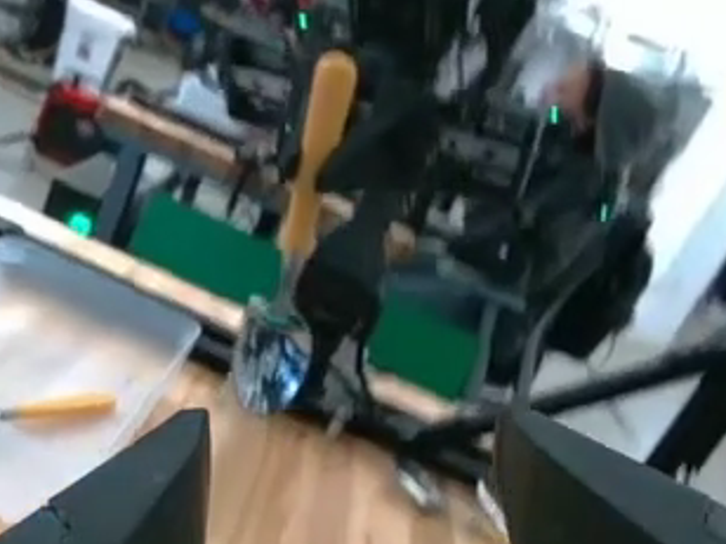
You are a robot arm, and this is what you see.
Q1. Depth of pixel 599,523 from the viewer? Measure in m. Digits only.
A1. 0.079

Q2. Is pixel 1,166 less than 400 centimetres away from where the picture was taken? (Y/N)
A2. Y

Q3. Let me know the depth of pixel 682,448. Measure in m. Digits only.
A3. 0.740

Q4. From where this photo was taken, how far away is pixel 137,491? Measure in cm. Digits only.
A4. 7.5

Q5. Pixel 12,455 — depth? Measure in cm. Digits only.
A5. 42.5

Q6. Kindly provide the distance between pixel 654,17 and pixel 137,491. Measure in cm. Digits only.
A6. 537.8

